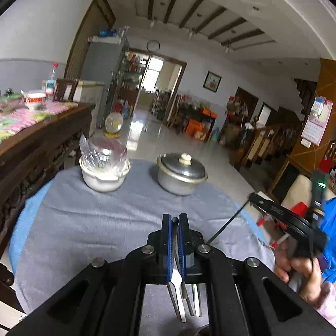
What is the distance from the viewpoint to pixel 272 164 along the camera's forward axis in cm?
289.9

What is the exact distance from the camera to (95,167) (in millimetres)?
453

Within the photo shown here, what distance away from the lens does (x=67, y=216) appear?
365 mm

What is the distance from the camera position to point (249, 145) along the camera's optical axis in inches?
119.67

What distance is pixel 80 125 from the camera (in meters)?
0.72

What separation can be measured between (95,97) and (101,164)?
194.9 centimetres

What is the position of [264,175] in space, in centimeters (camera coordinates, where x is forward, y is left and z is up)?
(265.4, -186.9, -13.4)

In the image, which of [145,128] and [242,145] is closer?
[242,145]

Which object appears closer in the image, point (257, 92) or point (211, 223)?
point (211, 223)

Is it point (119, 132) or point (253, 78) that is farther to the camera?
point (253, 78)

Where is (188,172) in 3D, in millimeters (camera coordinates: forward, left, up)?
(596, -75, -19)

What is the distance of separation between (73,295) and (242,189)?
2.68m

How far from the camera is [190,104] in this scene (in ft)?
13.45

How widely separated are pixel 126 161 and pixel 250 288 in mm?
540

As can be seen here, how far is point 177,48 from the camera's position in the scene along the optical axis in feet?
11.89

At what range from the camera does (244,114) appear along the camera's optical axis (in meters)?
4.83

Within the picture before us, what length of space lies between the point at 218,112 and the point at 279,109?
271.4cm
